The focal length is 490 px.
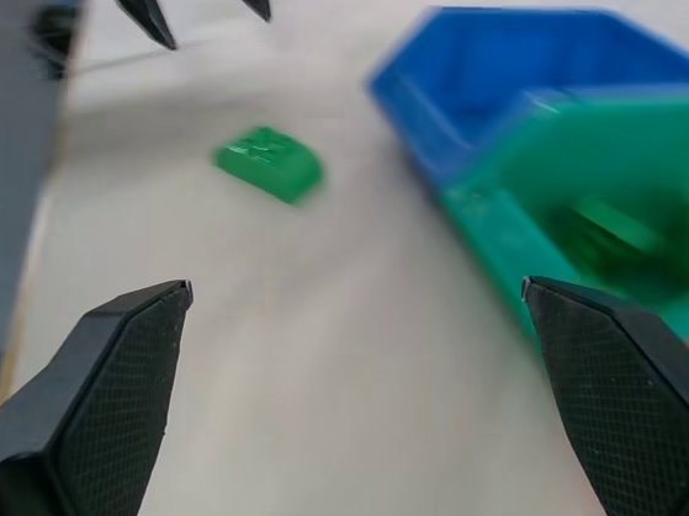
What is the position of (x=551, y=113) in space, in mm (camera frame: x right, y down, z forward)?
(88, -61, 206)

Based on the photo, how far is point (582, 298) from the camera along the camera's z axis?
8.3 centimetres

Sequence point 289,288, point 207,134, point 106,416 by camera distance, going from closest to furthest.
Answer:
point 106,416 → point 289,288 → point 207,134

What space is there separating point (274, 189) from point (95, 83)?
0.579 feet

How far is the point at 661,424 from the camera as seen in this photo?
63 mm

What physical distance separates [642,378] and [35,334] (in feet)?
0.69

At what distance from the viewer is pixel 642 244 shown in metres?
0.22

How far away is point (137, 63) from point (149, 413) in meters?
0.36

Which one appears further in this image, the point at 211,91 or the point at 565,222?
the point at 211,91

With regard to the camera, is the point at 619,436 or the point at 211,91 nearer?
the point at 619,436

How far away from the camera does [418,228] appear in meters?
0.26

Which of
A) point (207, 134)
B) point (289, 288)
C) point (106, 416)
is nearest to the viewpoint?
point (106, 416)

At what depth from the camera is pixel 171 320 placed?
9.0 centimetres

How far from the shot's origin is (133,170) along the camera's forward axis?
27.3 cm

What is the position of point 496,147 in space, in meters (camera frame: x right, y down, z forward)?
(0.068, -0.050, 0.220)

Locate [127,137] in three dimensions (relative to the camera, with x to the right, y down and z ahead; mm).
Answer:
(-133, -74, 294)

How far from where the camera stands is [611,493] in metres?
0.07

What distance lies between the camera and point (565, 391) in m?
0.09

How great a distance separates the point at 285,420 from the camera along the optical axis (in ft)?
0.59

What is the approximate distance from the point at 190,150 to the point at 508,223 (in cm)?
19.0

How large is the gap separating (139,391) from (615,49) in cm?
36.0

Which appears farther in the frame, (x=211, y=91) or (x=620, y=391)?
(x=211, y=91)
